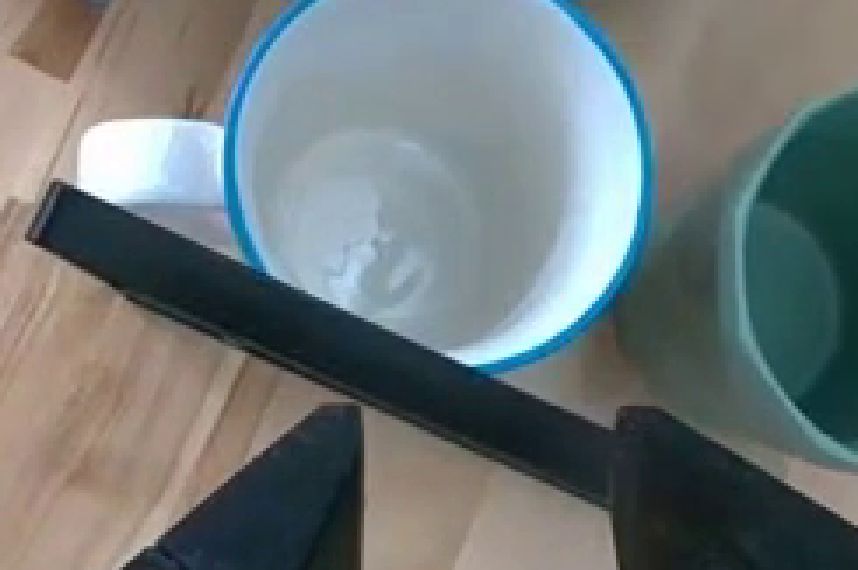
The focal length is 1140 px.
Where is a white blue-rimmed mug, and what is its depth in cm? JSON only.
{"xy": [429, 162], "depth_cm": 32.3}
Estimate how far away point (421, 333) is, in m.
0.324
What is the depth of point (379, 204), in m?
0.329
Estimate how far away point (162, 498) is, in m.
0.350
